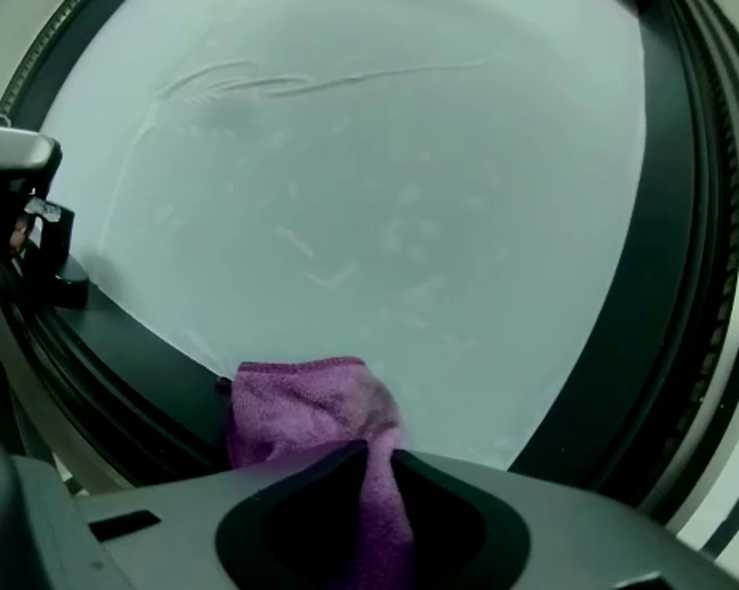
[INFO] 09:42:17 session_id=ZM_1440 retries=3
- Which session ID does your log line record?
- The session ID recorded is ZM_1440.
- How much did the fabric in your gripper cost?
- I can't tell its price from a photo.
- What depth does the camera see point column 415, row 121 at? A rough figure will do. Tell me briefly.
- It's about 14 centimeters away.
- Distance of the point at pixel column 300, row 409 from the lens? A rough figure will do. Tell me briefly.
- About 12 centimeters from the camera.
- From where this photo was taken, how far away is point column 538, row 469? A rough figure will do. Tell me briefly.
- It's roughly 13 centimeters from the lens.
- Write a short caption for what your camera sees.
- A gripper holds a purple cloth against a smudged, pale surface with a dark border.
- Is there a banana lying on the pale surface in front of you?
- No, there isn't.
